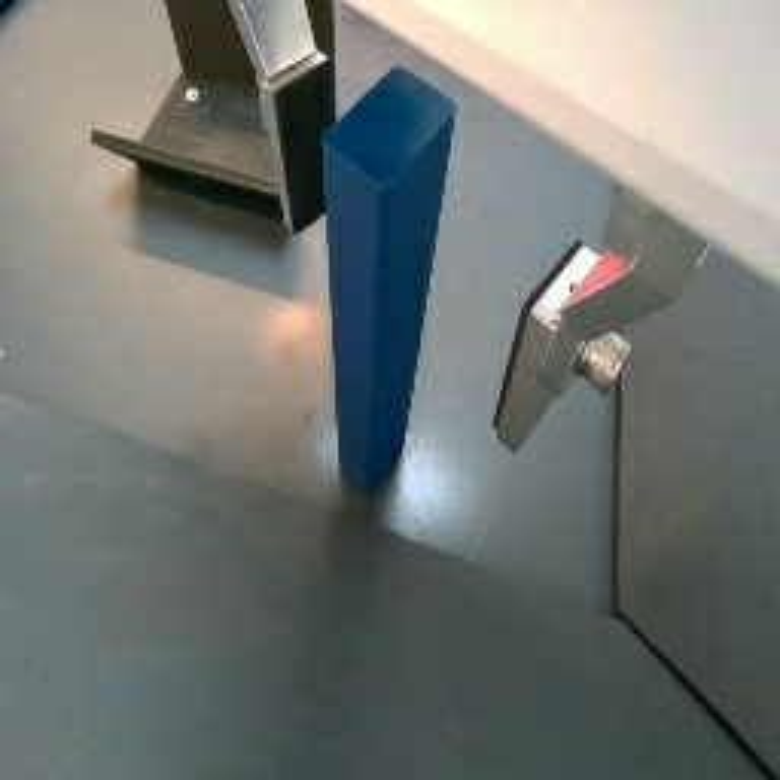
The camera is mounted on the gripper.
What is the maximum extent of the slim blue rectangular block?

14.3 cm

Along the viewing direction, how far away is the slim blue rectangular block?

11.4 cm

